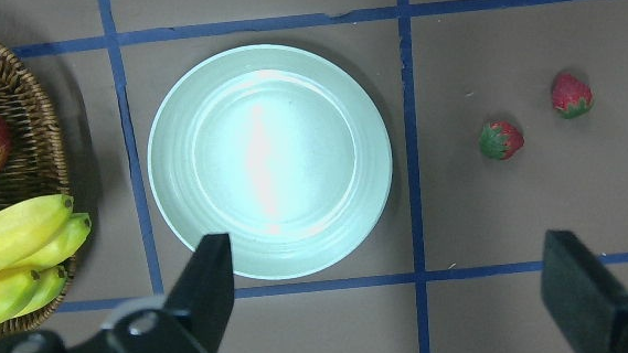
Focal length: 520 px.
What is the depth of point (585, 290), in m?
0.117
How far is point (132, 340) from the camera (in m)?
0.094
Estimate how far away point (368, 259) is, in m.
0.465
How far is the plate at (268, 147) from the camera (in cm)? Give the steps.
Actual size ≈ 19.8 cm
Edge pixels: (161, 103), (378, 217)
Apparent size = √((378 - 161)² + (217 - 103)²) = 245 px
Distance = focal length · actual size / apparent size = 520 · 19.8 / 245 = 42.0 cm
